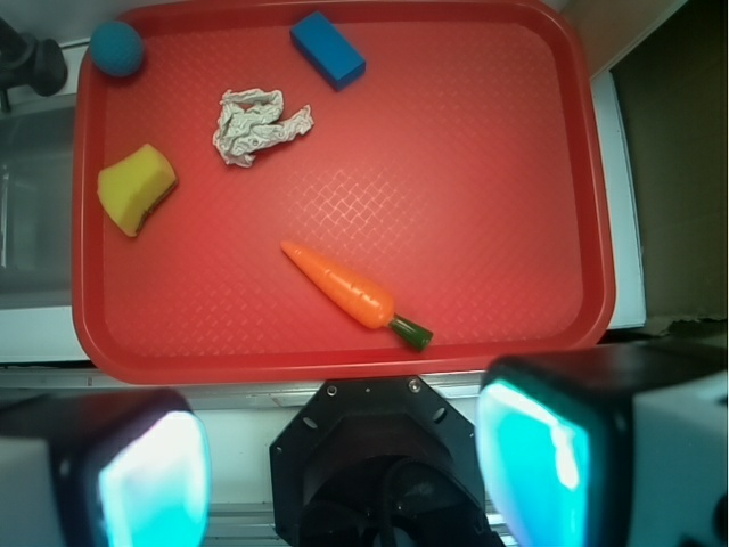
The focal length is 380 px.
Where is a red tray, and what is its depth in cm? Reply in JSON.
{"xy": [581, 171], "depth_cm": 29.5}
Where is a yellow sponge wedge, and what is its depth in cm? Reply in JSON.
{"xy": [134, 188], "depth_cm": 26.1}
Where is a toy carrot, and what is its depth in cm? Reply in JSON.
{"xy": [347, 291], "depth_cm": 27.4}
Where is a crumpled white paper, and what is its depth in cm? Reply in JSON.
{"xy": [256, 124], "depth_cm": 26.5}
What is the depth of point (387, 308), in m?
0.274
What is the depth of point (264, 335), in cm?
28.6
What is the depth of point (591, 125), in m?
0.292
